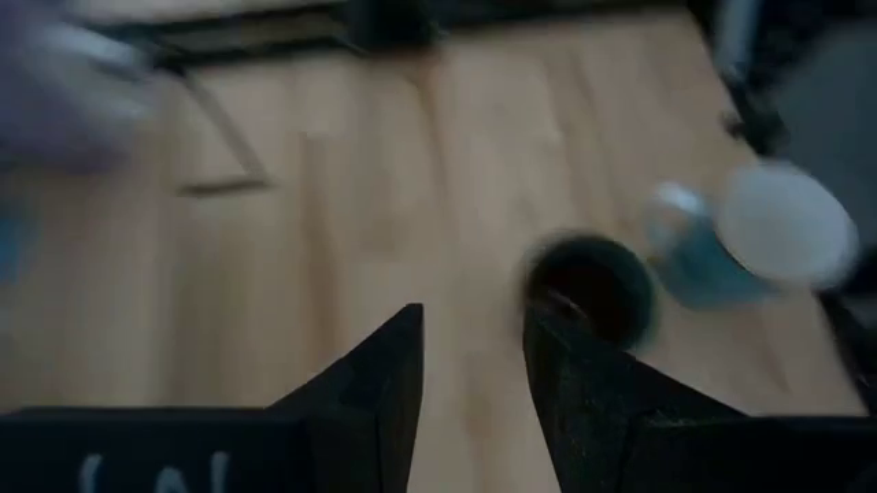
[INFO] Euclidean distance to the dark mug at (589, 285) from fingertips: 11 in
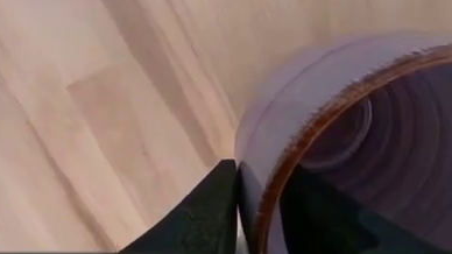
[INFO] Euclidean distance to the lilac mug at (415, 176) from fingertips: 3 in
